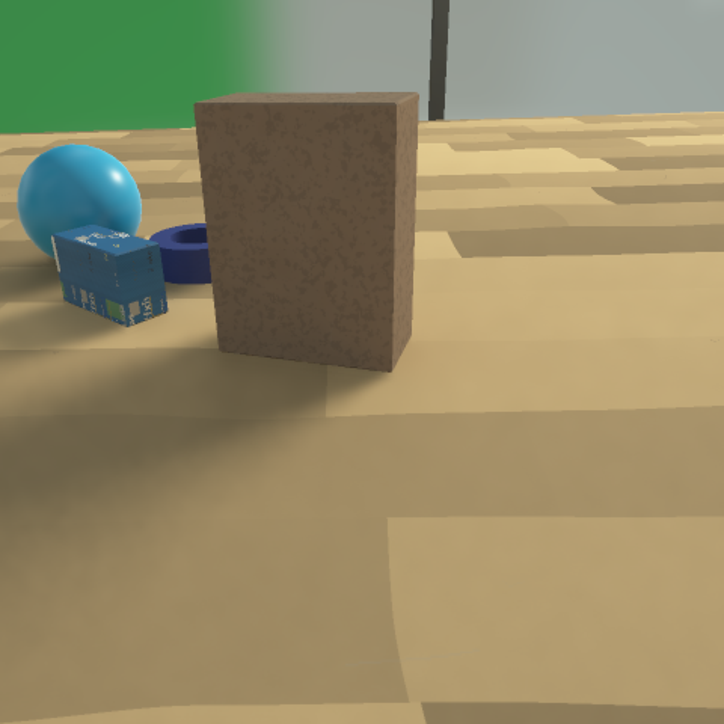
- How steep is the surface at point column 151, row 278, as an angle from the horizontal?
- approximately 90°
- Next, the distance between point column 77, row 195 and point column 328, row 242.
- approximately 6.8 inches
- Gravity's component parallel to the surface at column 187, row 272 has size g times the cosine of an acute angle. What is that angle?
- approximately 0°
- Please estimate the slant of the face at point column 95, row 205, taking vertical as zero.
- approximately 11°
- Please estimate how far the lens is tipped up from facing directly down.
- approximately 64°
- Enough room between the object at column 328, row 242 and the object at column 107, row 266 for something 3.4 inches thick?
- no
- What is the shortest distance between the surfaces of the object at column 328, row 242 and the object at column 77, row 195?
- approximately 4.2 inches
